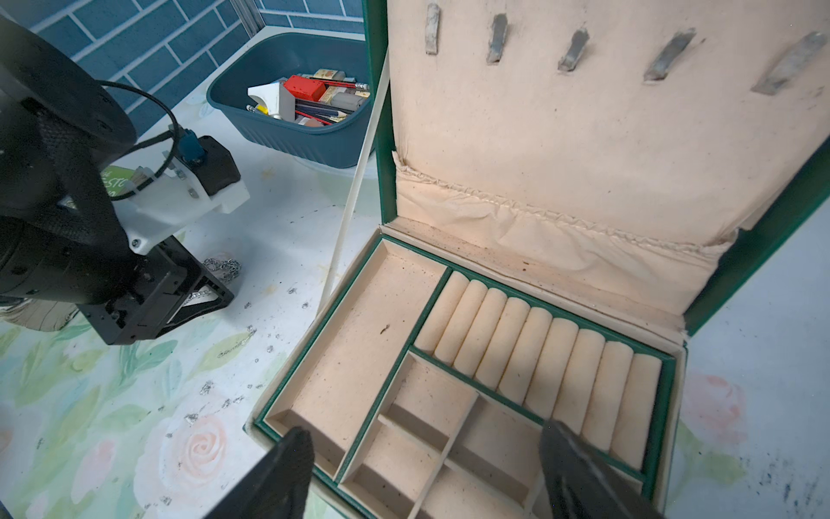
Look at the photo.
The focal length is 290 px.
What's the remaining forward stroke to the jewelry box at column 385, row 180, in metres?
Around 0.180 metres to go.
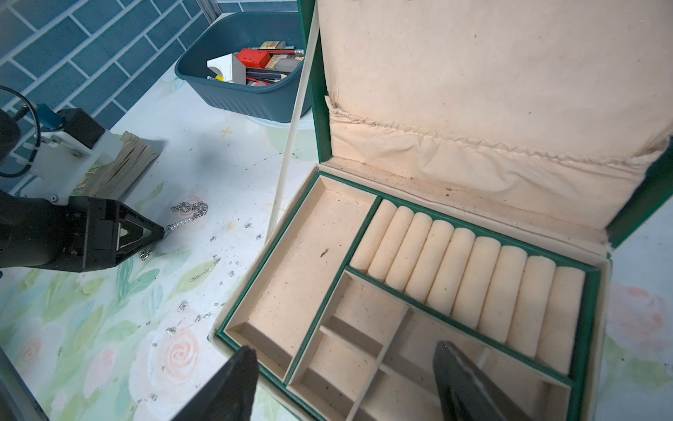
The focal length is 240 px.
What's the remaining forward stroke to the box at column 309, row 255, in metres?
Around 0.110 metres to go.
